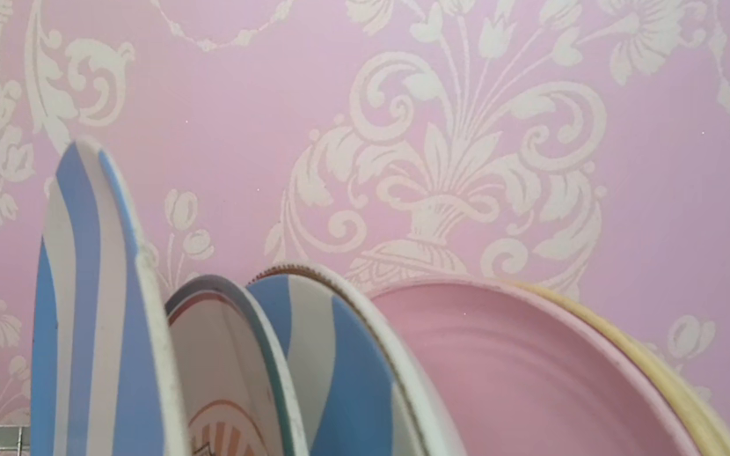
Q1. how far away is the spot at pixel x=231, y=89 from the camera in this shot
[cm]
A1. 34.5 cm

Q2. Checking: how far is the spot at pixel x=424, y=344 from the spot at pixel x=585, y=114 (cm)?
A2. 16.7 cm

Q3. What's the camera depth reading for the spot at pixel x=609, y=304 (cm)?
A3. 38.2 cm

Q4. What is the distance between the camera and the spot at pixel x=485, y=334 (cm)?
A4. 22.6 cm

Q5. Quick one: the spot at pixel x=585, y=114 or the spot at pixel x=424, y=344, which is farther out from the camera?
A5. the spot at pixel x=585, y=114

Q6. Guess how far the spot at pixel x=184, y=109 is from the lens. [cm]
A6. 34.6 cm

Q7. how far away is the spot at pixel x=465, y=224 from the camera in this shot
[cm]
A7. 36.9 cm

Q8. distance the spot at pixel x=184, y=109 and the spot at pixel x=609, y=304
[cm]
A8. 26.2 cm

